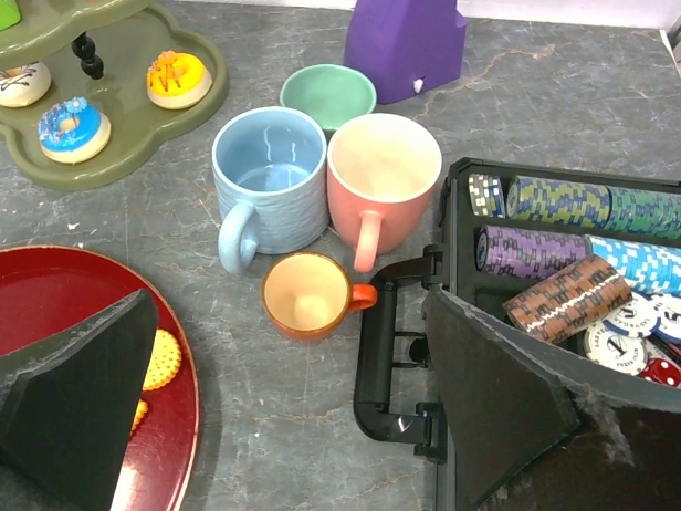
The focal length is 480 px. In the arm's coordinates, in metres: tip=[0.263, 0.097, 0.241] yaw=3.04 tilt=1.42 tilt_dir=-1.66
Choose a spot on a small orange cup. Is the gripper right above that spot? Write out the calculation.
Small orange cup: pixel (311, 295)
Where the gripper would land: (306, 431)
Gap right in the picture ≈ 0.005 m
Gap up in the picture ≈ 0.085 m
Picture right, in the arm's axes = (cos(yaw), sin(yaw)) = (cos(3.04), sin(3.04)) = (-0.995, 0.101)
Picture up, in the arm's axes = (-sin(yaw), cos(yaw)) = (-0.101, -0.995)
Move = gap right * picture right + gap up * picture up = 0.005 * (-0.995, 0.101) + 0.085 * (-0.101, -0.995) = (-0.014, -0.084) m
Target = tip + move = (0.263, 0.097) + (-0.014, -0.084) = (0.249, 0.013) m
Distance to move = sqrt((-0.014)^2 + (-0.084)^2) = 0.085 m
Lined up (within 0.02 m)? 0.085 >= 0.02, so no
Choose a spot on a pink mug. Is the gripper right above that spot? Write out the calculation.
Pink mug: pixel (385, 156)
Where the gripper would land: (306, 431)
Gap right in the picture ≈ 0.065 m
Gap up in the picture ≈ 0.185 m
Picture right, in the arm's axes = (cos(yaw), sin(yaw)) = (cos(3.04), sin(3.04)) = (-0.995, 0.101)
Picture up, in the arm's axes = (-sin(yaw), cos(yaw)) = (-0.101, -0.995)
Move = gap right * picture right + gap up * picture up = 0.065 * (-0.995, 0.101) + 0.185 * (-0.101, -0.995) = (-0.083, -0.178) m
Target = tip + move = (0.263, 0.097) + (-0.083, -0.178) = (0.180, -0.081) m
Distance to move = sqrt((-0.083)^2 + (-0.178)^2) = 0.196 m
Lined up (within 0.02 m)? 0.196 >= 0.02, so no
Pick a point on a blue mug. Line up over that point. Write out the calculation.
Blue mug: pixel (268, 150)
Where the gripper would land: (306, 431)
Gap right in the picture ≈ -0.030 m
Gap up in the picture ≈ 0.227 m
Picture right, in the arm's axes = (cos(yaw), sin(yaw)) = (cos(3.04), sin(3.04)) = (-0.995, 0.101)
Picture up, in the arm's axes = (-sin(yaw), cos(yaw)) = (-0.101, -0.995)
Move = gap right * picture right + gap up * picture up = -0.030 * (-0.995, 0.101) + 0.227 * (-0.101, -0.995) = (0.007, -0.229) m
Target = tip + move = (0.263, 0.097) + (0.007, -0.229) = (0.270, -0.132) m
Distance to move = sqrt(0.007^2 + (-0.229)^2) = 0.229 m
Lined up already (within 0.02 m)? 0.229 >= 0.02, so no
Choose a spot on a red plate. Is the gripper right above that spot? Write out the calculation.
Red plate: pixel (46, 284)
Where the gripper would land: (306, 431)
Gap right in the picture ≈ -0.225 m
Gap up in the picture ≈ 0.121 m
Picture right, in the arm's axes = (cos(yaw), sin(yaw)) = (cos(3.04), sin(3.04)) = (-0.995, 0.101)
Picture up, in the arm's axes = (-sin(yaw), cos(yaw)) = (-0.101, -0.995)
Move = gap right * picture right + gap up * picture up = -0.225 * (-0.995, 0.101) + 0.121 * (-0.101, -0.995) = (0.212, -0.143) m
Target = tip + move = (0.263, 0.097) + (0.212, -0.143) = (0.475, -0.046) m
Distance to move = sqrt(0.212^2 + (-0.143)^2) = 0.256 m
Lined up (within 0.02 m)? 0.256 >= 0.02, so no
